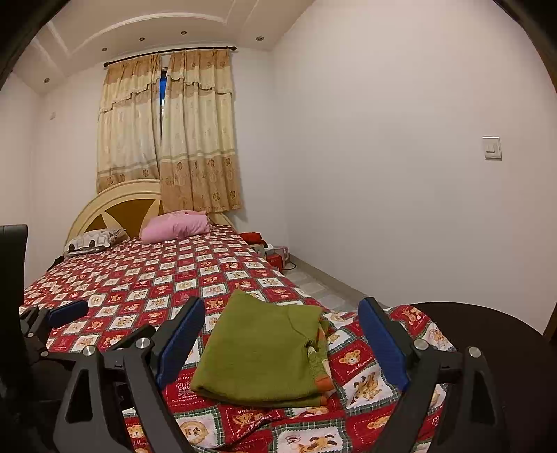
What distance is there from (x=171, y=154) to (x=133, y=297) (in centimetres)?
161.1

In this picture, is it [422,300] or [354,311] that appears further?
[354,311]

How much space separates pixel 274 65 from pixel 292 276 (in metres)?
2.39

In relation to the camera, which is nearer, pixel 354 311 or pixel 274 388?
pixel 274 388

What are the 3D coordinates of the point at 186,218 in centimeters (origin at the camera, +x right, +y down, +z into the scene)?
(-72.0, -16.8, 152.2)

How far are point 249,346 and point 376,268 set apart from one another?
1.19m

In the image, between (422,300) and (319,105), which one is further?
(319,105)

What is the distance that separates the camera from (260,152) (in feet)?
7.04

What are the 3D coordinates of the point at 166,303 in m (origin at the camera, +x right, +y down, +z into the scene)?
(-0.349, 0.191, 0.568)

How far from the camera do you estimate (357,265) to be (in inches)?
57.57

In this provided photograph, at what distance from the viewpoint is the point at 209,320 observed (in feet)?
1.56

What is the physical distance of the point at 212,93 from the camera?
1761mm

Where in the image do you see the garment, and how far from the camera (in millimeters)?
[264, 352], 298 millimeters

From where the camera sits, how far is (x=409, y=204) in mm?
971

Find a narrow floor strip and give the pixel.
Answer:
(313, 282)

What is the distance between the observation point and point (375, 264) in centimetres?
129.5

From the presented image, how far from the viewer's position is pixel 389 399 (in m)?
0.22

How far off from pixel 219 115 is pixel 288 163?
89.2 cm

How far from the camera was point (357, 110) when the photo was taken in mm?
1106
